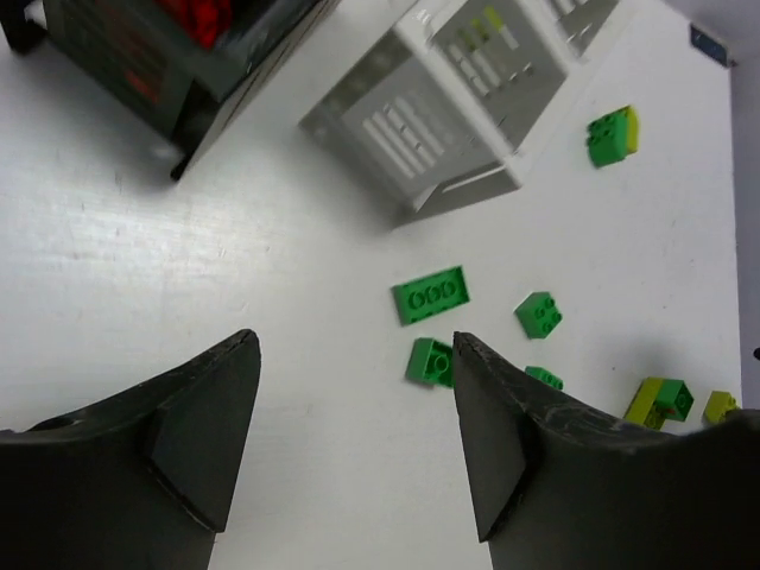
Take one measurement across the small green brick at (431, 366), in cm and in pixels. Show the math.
Actual size ~ 3.2 cm
Opposite edges: (429, 382), (437, 341)
Apparent size = sqrt((437 - 429)**2 + (382 - 341)**2) = 42 px
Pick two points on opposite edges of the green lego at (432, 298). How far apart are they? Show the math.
Actual size ~ 3.2 cm
Opposite edges: (425, 276), (437, 314)
Apparent size = sqrt((437 - 425)**2 + (314 - 276)**2) = 40 px
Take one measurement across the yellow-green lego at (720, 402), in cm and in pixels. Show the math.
Actual size ~ 4.5 cm
Opposite edges: (704, 418), (731, 394)
Apparent size = sqrt((731 - 704)**2 + (418 - 394)**2) = 36 px
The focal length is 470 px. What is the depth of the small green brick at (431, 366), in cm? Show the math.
Depth = focal length * actual size / apparent size = 470 * 3.2 / 42 = 35.8 cm
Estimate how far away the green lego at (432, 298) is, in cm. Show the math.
Depth = focal length * actual size / apparent size = 470 * 3.2 / 40 = 37.6 cm
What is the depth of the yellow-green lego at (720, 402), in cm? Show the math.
Depth = focal length * actual size / apparent size = 470 * 4.5 / 36 = 58.8 cm
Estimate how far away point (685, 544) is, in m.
0.04
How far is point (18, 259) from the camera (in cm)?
24.7
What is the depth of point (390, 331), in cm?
36.1
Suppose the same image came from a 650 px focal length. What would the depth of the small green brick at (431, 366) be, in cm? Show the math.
Depth = focal length * actual size / apparent size = 650 * 3.2 / 42 = 49.5 cm
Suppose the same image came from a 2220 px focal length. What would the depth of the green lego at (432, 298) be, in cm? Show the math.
Depth = focal length * actual size / apparent size = 2220 * 3.2 / 40 = 177.6 cm
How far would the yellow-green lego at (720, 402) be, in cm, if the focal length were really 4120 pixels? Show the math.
Depth = focal length * actual size / apparent size = 4120 * 4.5 / 36 = 515.0 cm
